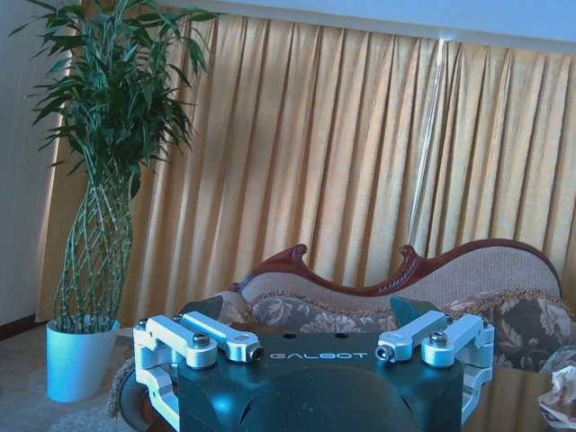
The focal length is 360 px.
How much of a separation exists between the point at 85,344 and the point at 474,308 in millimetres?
1830

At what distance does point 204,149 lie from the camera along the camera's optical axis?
2.464 metres

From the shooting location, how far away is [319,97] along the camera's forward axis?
242.3cm

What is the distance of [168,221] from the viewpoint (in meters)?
2.477

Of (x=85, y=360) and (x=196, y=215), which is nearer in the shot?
(x=85, y=360)

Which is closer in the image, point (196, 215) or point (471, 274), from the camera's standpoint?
point (471, 274)

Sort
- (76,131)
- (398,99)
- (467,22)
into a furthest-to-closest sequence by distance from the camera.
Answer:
(398,99), (467,22), (76,131)

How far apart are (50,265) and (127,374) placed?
1939 mm

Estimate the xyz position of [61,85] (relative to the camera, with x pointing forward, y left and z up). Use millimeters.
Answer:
(1611, 1042, 621)

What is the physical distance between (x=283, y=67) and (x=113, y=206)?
1446 millimetres

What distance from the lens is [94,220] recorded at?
1777mm

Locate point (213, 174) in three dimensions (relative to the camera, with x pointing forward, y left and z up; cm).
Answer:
(246.5, 52.4, 32.3)

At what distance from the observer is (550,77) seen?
2.371 m

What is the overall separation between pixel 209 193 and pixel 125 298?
3.036ft

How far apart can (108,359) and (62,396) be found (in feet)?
0.794

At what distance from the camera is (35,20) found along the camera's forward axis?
6.931ft

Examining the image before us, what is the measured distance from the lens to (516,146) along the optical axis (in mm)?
2384

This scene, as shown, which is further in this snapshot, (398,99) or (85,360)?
(398,99)

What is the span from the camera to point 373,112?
7.884 feet

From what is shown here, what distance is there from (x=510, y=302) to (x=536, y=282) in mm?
312

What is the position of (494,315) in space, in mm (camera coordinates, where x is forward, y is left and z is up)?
(1564, -913, -422)

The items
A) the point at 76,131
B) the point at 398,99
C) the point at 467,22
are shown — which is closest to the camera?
the point at 76,131

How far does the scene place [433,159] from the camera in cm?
237.8
